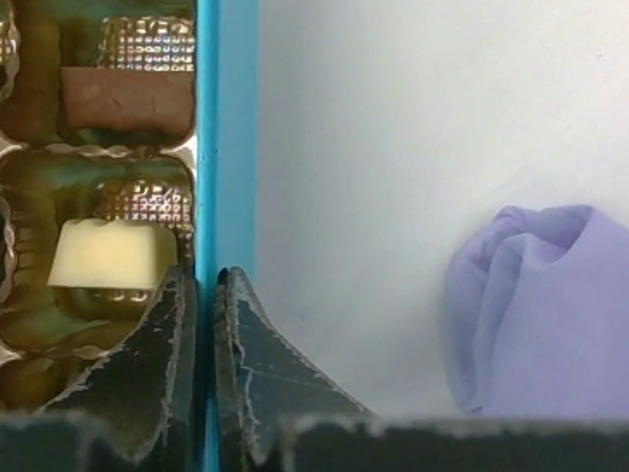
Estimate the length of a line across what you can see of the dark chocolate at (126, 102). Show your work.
Real size ≈ 1.4 cm
Endpoints: (125, 130), (128, 69)
Size in pixels = √((128 − 125)² + (130 − 69)²) = 61 px
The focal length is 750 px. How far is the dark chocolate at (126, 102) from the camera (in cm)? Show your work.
Distance from the camera = focal length × real size ÷ size in pixels = 750 × 1.4 ÷ 61 = 17.2 cm
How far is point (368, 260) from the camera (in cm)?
23.0
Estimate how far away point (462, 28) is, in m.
0.233
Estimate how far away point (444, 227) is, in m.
0.231
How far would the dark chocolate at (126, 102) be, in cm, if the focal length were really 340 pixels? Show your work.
Distance from the camera = focal length × real size ÷ size in pixels = 340 × 1.4 ÷ 61 = 7.8 cm
